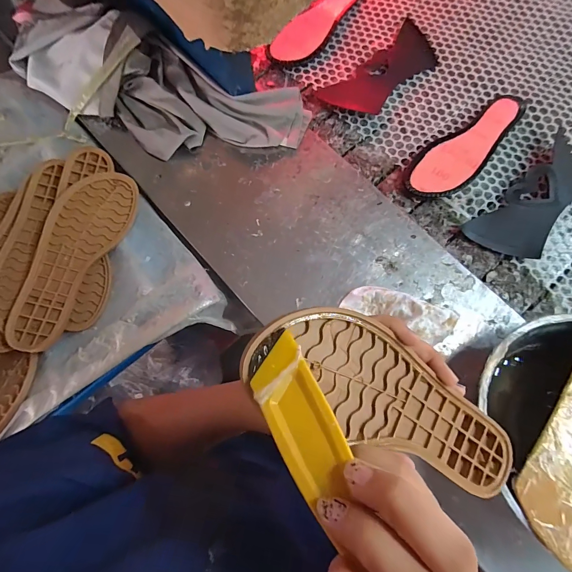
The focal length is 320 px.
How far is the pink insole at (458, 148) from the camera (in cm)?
47.2
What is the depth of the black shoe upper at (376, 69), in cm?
51.5
